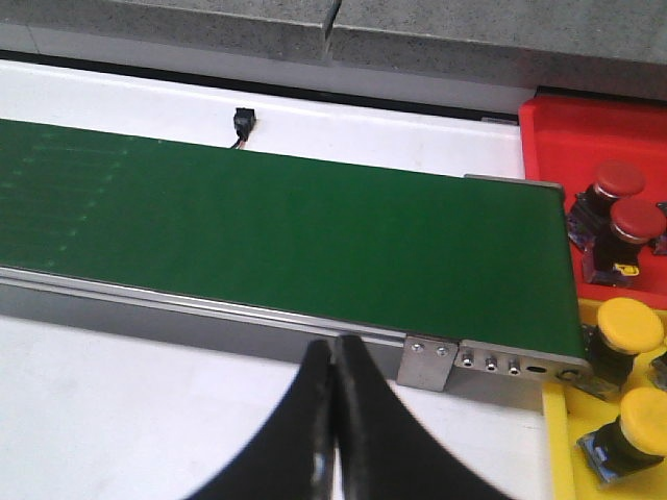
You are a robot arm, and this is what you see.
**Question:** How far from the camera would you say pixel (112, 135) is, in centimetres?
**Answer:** 44.2 cm.

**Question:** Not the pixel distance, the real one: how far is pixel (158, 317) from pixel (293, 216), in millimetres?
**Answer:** 120 mm.

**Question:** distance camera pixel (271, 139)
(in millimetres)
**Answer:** 550 mm.

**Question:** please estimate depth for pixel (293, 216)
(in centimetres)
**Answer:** 38.5 cm.

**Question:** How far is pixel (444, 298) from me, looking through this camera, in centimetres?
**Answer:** 34.0 cm.

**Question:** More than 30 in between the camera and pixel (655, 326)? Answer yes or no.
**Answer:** No.

